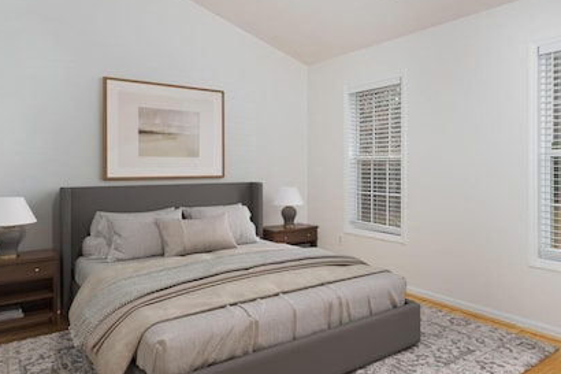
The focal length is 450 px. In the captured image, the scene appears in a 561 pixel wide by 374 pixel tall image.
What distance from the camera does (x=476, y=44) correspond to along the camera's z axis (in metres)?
3.62

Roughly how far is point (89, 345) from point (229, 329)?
2.71 ft

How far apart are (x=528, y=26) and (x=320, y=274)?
2.48 m

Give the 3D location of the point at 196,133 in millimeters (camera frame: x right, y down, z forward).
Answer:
(-867, -570, 4808)

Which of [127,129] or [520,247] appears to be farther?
[127,129]

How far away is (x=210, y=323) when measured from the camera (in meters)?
2.31

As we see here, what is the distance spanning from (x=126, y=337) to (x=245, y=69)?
3.54 m

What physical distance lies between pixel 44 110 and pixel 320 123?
2.88 meters

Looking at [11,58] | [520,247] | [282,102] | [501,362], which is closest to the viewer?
[501,362]

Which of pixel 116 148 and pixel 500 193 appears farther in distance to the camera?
pixel 116 148

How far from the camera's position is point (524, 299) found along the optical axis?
3361 mm

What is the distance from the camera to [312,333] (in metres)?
2.63

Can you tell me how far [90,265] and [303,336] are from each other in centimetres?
196

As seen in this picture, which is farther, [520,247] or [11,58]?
[11,58]

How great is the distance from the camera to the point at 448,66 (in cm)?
388

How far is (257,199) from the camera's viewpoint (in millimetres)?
4983

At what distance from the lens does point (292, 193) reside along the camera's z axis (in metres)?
5.08

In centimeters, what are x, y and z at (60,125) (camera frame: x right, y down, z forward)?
(-193, -56, 419)

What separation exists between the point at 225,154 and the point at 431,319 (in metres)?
2.76

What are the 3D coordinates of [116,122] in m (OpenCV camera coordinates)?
(-1.52, -0.62, 4.39)

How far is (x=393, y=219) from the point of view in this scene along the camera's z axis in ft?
15.4

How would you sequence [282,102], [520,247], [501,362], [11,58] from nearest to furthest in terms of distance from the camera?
[501,362] < [520,247] < [11,58] < [282,102]

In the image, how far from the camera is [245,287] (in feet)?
9.03
